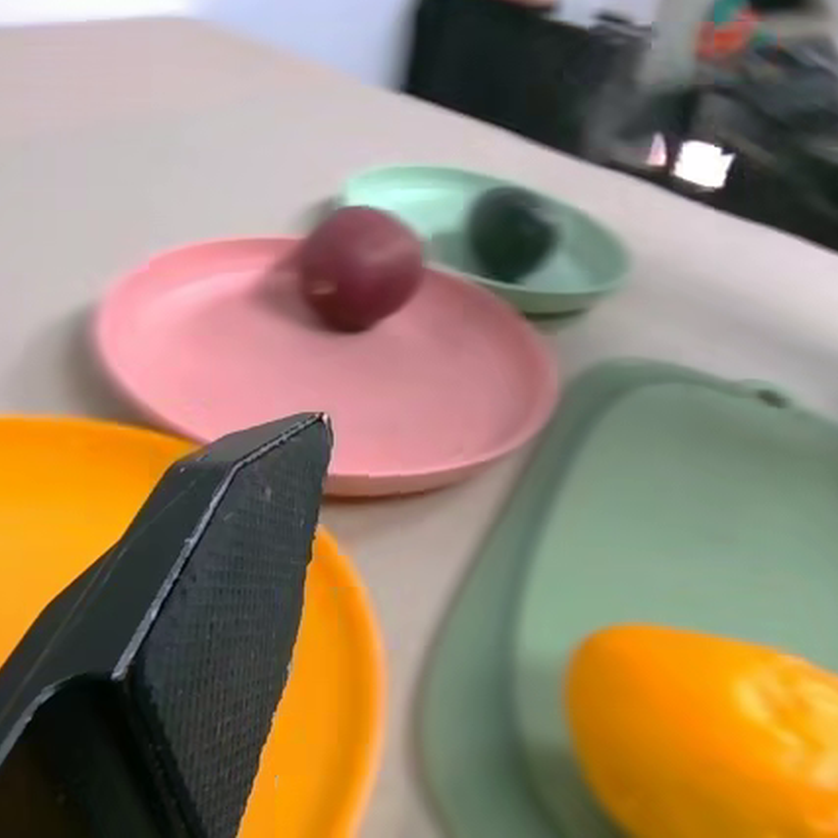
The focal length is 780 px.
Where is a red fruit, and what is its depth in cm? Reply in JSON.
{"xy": [362, 263], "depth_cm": 36.5}
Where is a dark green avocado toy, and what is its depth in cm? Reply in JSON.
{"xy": [513, 230], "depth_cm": 46.1}
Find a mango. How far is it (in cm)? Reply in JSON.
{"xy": [782, 740], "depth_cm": 17.0}
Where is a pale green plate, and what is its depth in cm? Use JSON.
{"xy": [576, 267], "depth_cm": 51.3}
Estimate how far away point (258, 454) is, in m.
0.080
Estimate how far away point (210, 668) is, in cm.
6.7
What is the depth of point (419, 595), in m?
0.245
